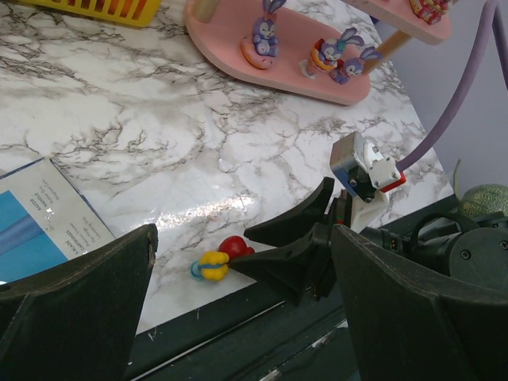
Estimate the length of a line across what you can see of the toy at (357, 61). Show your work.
Real size: about 8.3 cm
Edges: (333, 78), (375, 50)
Size in pixels = sqrt((375 - 333)^2 + (78 - 50)^2) = 50 px
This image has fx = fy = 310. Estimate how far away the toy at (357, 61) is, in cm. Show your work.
Distance from the camera = focal length * real size / size in pixels = 310 * 8.3 / 50 = 51.5 cm
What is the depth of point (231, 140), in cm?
44.1
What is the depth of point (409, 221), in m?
0.603
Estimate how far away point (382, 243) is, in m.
0.275
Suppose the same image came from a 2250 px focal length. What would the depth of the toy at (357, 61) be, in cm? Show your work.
Distance from the camera = focal length * real size / size in pixels = 2250 * 8.3 / 50 = 373.5 cm
